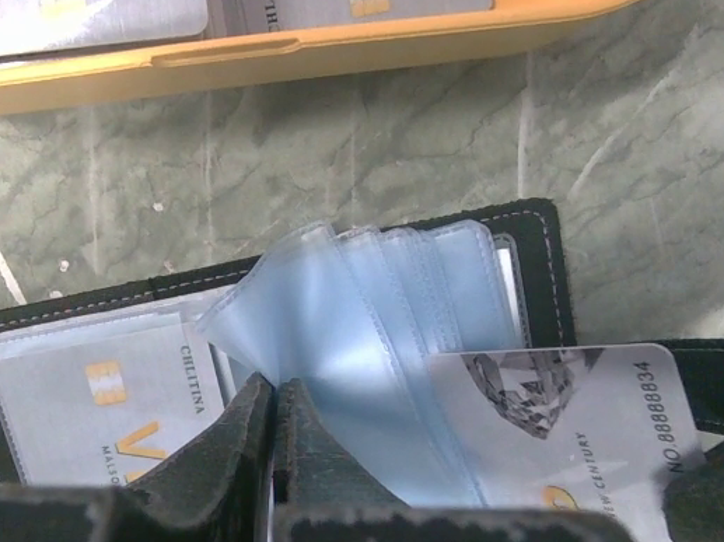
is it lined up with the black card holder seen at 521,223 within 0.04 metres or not No.
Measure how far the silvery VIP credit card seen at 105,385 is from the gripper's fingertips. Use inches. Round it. 2 inches.
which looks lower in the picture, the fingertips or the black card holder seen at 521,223 The fingertips.
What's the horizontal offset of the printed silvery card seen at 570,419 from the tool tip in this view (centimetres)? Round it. Right: 6 centimetres.
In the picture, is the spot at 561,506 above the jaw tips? No.
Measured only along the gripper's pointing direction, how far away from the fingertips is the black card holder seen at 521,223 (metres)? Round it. 0.03 metres.
